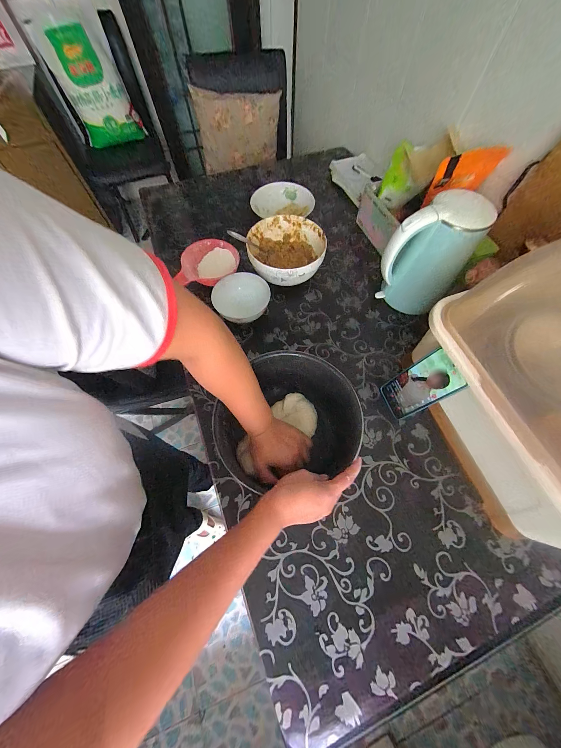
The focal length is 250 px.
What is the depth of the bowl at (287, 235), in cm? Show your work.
Edge pixels: (245, 247), (327, 247)
Physical size across the view ≈ 21.7 cm
Size in pixels = 327 - 245 = 82 px
Distance from the camera = focal length × physical size / size in pixels = 250 × 21.7 / 82 = 66.2 cm
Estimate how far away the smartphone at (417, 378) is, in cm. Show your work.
Edge pixels: (389, 409), (455, 366)
Physical size across the view ≈ 15.2 cm
Size in pixels = √((455 - 389)² + (409 - 366)²) = 79 px
Distance from the camera = focal length × physical size / size in pixels = 250 × 15.2 / 79 = 48.1 cm
